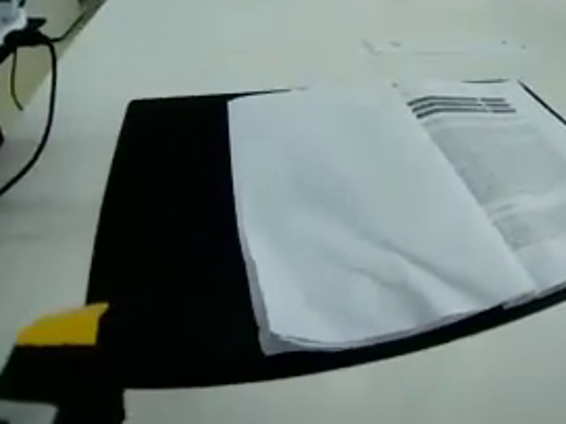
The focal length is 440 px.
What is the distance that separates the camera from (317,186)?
0.358 m

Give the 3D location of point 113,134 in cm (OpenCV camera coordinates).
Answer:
(-17.2, -6.9, 41.3)

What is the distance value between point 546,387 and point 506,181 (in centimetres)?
19.1

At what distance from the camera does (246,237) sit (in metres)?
0.321

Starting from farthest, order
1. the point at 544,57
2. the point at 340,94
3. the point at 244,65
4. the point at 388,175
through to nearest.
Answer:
the point at 544,57, the point at 244,65, the point at 340,94, the point at 388,175

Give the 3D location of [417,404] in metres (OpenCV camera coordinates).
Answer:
(0.070, 0.115, 0.228)

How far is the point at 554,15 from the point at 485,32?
1.013ft

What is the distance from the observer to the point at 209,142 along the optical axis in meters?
0.404

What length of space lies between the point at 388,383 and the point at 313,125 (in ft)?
0.858

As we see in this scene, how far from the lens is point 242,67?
516 mm

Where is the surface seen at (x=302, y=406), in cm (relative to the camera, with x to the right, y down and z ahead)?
(0.6, 11.1, 23.2)

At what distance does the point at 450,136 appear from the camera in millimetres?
397

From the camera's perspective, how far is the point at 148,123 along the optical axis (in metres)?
0.427

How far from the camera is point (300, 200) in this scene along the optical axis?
347 mm

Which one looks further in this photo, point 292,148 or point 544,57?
point 544,57

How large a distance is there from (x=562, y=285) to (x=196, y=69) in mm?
456

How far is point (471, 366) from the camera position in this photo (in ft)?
0.792

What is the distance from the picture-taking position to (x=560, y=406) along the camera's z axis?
0.211 metres

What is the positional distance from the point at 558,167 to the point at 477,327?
8.02 inches

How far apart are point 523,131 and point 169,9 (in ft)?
1.935

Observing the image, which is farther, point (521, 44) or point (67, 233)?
point (521, 44)

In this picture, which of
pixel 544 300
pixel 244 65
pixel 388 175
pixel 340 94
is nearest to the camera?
pixel 544 300

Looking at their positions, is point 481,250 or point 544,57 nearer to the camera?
point 481,250
